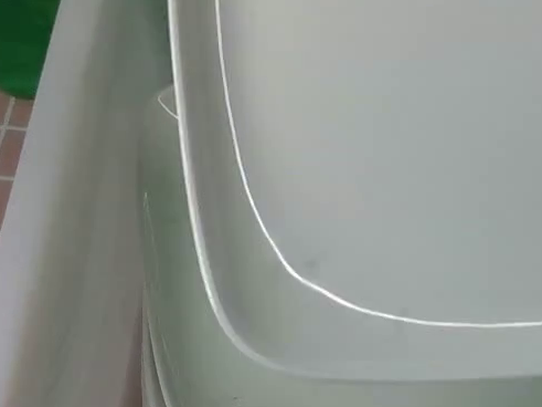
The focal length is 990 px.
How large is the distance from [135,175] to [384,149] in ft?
0.783

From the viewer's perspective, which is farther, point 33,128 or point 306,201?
point 33,128

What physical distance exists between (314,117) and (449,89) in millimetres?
49

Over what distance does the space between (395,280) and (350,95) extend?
67mm

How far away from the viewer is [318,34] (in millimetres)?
360

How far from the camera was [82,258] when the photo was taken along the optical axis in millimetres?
487

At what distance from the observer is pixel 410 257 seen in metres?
0.347

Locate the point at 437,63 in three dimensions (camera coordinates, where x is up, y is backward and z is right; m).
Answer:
(0.050, -0.354, 0.059)

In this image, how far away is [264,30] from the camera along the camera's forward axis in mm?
364

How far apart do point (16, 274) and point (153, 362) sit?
0.253 feet

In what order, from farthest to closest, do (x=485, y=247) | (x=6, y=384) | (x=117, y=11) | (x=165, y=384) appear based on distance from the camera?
(x=117, y=11), (x=165, y=384), (x=6, y=384), (x=485, y=247)

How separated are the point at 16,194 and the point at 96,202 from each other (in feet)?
0.164

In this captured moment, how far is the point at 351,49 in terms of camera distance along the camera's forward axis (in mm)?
357

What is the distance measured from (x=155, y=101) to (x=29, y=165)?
4.75 inches

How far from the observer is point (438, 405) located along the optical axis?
47.3 cm

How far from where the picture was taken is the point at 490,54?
35.4 cm

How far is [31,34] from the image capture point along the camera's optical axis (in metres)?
0.737

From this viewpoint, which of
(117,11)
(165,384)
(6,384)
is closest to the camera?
(6,384)

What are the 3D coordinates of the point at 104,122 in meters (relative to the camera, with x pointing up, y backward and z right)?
(0.040, -0.525, -0.083)

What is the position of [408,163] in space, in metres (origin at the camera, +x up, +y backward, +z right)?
(0.014, -0.351, 0.049)

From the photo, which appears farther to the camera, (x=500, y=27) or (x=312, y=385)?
(x=312, y=385)

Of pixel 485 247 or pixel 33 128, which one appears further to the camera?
pixel 33 128

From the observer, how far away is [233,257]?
0.352 m
